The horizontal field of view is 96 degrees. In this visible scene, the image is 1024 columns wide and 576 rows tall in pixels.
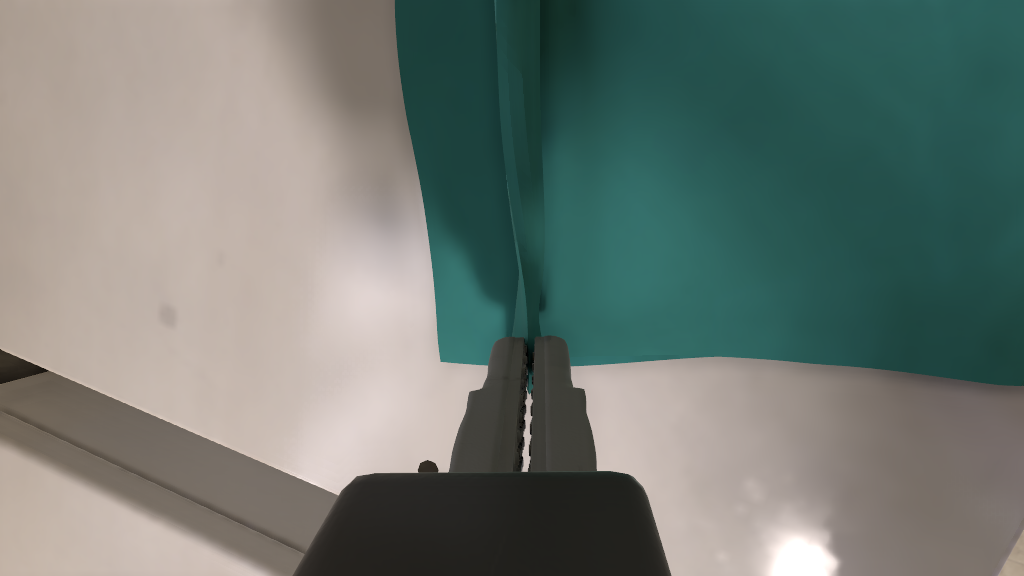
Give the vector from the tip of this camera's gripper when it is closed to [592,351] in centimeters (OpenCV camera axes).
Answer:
(2.5, 0.0, 1.8)

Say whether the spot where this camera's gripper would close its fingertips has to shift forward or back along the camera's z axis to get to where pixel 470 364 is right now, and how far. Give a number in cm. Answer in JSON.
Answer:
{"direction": "forward", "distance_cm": 3.7}

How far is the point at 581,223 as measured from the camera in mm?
180

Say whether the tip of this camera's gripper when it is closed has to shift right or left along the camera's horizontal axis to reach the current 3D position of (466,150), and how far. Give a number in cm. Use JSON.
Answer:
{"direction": "left", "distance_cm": 2.5}

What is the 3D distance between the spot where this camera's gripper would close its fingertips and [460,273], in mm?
52

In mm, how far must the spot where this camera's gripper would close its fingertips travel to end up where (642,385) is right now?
50

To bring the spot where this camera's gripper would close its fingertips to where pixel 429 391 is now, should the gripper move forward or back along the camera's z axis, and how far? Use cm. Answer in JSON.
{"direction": "forward", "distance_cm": 4.4}

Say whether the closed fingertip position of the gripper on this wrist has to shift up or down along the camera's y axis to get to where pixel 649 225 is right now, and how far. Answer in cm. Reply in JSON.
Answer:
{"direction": "up", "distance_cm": 4.8}

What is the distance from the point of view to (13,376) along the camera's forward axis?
15.14 inches

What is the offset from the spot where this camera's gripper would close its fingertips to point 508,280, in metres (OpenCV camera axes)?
(-0.008, -0.028, 0.025)

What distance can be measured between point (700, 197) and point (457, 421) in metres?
0.137

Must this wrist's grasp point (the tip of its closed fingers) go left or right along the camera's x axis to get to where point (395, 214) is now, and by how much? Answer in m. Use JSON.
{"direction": "left", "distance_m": 0.057}

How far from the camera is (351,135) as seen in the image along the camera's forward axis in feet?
0.660

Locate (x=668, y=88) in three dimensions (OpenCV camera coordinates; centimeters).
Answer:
(5.5, -7.0, 16.4)

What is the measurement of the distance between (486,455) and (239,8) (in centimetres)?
22.3

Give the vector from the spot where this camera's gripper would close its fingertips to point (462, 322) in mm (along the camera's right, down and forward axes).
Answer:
(-28, -10, 33)

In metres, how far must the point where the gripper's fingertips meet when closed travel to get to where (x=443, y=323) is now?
0.051

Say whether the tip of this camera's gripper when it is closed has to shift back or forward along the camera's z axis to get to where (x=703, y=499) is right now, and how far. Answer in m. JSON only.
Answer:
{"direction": "forward", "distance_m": 0.019}

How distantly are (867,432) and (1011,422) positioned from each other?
4.1 cm

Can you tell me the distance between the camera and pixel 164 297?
9.58 inches
